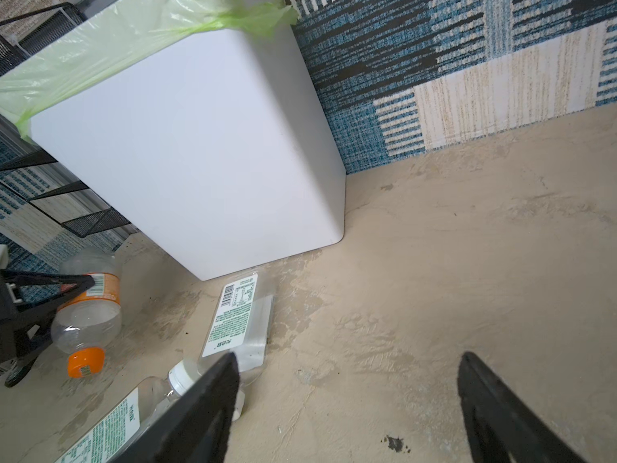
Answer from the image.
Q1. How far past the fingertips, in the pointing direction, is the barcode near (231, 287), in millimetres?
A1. 223 millimetres.

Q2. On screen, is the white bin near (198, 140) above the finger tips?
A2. Yes.

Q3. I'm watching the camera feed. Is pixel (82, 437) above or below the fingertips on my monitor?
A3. Below.

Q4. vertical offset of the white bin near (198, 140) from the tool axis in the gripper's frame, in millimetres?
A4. Up by 24 millimetres.

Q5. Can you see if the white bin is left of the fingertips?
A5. Yes.

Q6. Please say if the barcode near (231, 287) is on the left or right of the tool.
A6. Left.

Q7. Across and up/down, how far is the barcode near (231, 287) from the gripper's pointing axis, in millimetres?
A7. Left by 153 millimetres / down by 151 millimetres.

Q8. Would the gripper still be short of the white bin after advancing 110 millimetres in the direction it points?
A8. Yes.

